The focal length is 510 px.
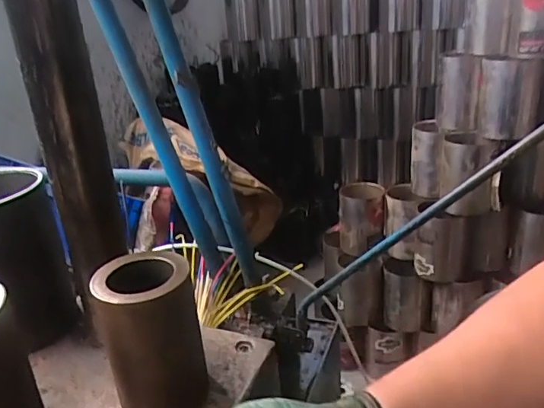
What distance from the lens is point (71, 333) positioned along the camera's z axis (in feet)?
1.93

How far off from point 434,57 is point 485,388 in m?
1.24

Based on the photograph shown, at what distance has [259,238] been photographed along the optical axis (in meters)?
1.37

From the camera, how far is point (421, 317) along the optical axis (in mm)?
1061

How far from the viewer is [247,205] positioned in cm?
125.6

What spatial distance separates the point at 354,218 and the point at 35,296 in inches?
26.88

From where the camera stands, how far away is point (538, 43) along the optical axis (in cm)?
81.4

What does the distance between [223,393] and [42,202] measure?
301 millimetres

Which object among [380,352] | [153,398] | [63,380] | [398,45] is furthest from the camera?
[398,45]

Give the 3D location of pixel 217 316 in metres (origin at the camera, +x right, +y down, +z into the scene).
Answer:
(-0.076, 0.158, 0.717)

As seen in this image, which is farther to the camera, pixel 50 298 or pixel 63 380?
pixel 50 298

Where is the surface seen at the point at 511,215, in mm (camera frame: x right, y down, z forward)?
(422, 21, 936)

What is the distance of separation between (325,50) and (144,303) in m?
1.34

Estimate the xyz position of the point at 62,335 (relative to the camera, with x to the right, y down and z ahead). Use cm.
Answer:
(-24.4, 15.2, 58.0)

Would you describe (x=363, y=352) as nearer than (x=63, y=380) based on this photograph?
No

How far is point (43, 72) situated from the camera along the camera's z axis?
1.487 feet

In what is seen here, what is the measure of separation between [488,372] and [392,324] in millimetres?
712

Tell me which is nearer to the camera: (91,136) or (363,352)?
(91,136)

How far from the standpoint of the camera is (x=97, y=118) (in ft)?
1.66

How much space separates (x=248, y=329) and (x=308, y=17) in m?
1.27

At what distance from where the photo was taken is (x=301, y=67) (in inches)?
63.60

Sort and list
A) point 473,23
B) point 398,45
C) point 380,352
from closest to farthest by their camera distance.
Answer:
point 473,23 < point 380,352 < point 398,45

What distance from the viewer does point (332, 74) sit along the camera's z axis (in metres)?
1.66
